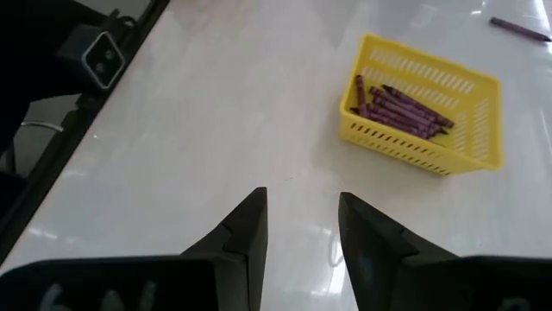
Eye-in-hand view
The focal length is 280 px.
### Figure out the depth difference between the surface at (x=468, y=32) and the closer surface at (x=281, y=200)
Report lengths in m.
The surface at (x=468, y=32) is 0.15 m farther back.

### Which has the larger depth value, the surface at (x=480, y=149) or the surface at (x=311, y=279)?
I think the surface at (x=480, y=149).

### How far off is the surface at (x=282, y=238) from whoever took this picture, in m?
About 0.25 m.

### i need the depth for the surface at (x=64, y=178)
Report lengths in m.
Depth: 0.25 m.

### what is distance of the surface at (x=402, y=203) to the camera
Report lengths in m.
0.28 m.

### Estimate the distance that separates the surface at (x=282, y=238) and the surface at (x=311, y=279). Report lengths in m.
Close to 0.04 m.

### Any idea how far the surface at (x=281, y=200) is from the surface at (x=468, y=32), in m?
0.39 m

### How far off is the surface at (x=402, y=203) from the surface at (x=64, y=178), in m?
Approximately 0.32 m.

